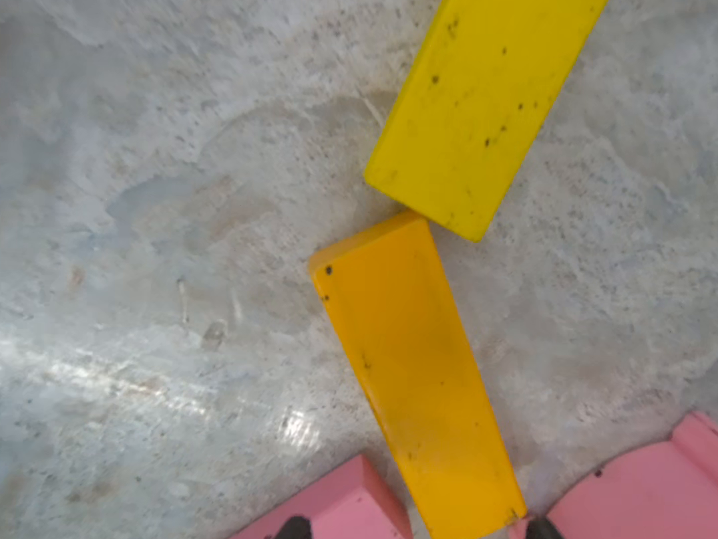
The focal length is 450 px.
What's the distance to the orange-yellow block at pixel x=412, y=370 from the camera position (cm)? 11.6 centimeters
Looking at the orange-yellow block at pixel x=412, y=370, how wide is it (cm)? 2.9 centimeters
